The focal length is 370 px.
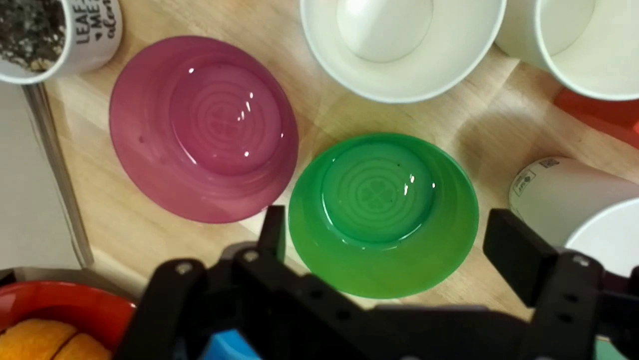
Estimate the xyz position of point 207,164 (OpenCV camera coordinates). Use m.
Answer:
(-0.086, -0.012, 0.279)

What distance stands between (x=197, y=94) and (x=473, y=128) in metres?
0.194

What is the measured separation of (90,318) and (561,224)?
1.281ft

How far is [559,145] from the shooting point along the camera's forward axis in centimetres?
25.1

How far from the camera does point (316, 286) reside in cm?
9.2

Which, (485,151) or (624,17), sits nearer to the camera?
(624,17)

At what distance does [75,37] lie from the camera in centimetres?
20.4

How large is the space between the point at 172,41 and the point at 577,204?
0.778 ft

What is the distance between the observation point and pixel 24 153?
279 millimetres

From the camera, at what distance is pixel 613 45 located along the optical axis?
0.633 feet

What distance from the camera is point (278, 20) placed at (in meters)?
0.239

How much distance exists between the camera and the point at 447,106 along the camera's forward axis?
0.248 meters

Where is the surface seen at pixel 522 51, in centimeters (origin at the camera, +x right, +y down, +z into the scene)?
(10.1, -6.4, 18.3)

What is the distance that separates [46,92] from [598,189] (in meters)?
0.365

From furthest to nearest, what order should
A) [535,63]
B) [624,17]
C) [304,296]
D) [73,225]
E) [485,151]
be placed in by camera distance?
[73,225], [485,151], [624,17], [535,63], [304,296]

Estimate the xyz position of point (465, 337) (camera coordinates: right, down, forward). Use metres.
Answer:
(0.034, 0.036, 0.085)

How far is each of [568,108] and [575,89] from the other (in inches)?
3.75

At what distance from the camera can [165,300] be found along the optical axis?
0.092m

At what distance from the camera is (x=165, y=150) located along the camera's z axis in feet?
0.904

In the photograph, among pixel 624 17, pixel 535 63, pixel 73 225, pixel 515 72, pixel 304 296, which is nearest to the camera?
pixel 304 296

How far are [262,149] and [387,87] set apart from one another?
0.124 metres

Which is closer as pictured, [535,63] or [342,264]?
[535,63]

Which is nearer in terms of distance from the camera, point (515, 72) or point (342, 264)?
point (515, 72)
